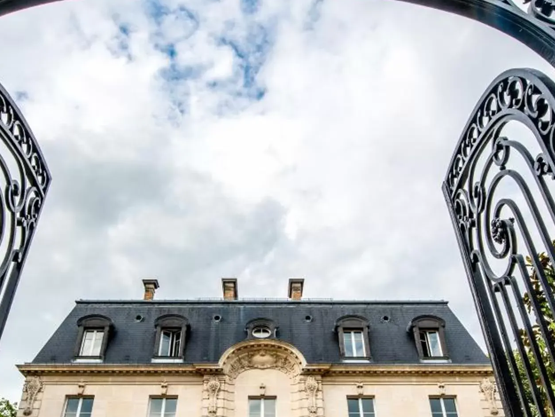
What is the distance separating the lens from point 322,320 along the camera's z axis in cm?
1822

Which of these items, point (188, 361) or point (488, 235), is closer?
point (488, 235)

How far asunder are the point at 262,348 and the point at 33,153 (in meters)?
14.2

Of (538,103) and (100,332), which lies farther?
(100,332)

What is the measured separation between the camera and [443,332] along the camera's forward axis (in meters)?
17.3

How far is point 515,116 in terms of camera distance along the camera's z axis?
2.42 meters

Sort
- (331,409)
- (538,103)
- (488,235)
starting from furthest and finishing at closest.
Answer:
(331,409), (488,235), (538,103)

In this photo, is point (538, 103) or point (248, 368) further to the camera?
point (248, 368)

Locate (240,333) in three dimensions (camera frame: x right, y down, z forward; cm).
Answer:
(-114, 388, 1749)

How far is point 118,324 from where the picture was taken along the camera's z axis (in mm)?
17744

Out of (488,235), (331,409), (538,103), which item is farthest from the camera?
(331,409)

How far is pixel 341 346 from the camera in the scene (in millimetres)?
17167

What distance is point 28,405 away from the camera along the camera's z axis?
15.1 metres

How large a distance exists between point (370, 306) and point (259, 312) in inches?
143

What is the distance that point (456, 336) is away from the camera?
1752 centimetres

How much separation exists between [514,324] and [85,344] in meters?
16.3

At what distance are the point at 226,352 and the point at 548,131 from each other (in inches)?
586

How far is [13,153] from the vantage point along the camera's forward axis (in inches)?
108

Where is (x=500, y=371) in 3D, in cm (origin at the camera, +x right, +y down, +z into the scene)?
(97, 72, 250)

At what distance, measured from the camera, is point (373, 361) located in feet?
54.6

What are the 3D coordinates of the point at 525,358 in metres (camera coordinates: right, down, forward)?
(1.00, 0.61, 2.31)

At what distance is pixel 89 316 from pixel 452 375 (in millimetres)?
10824

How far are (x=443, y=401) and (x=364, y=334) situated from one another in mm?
2922
